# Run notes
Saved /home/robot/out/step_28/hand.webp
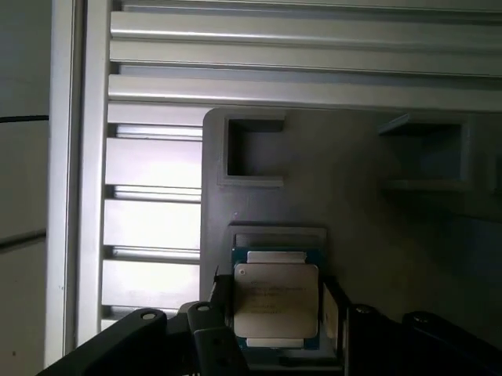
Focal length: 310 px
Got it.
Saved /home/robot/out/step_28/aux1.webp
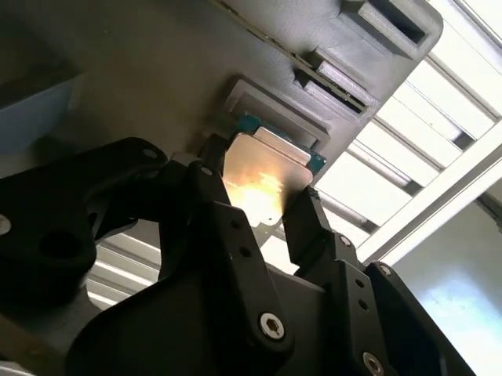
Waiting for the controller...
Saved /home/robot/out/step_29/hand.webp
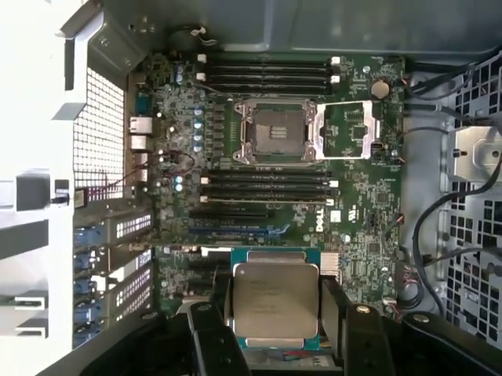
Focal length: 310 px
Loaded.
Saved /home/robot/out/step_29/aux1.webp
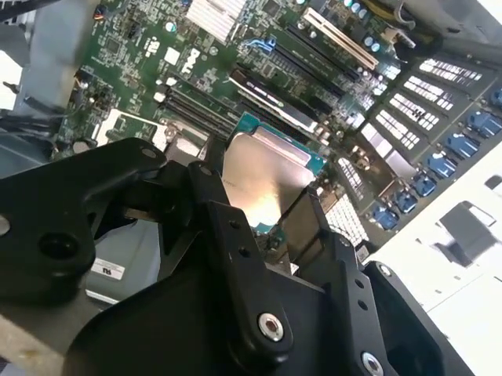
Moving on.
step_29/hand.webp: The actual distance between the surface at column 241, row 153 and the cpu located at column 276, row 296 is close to 8.7 inches.
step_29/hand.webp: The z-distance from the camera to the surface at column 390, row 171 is 14.2 inches.
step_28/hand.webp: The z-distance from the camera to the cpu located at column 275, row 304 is 6.1 inches.
